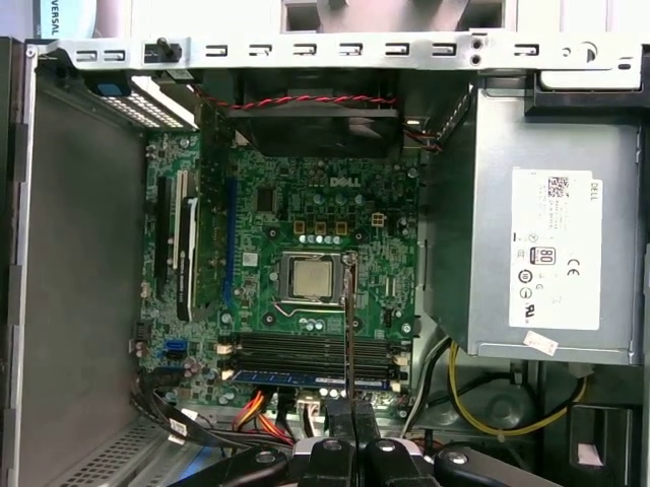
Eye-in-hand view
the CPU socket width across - 2.1 inches
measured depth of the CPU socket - 13.5 inches
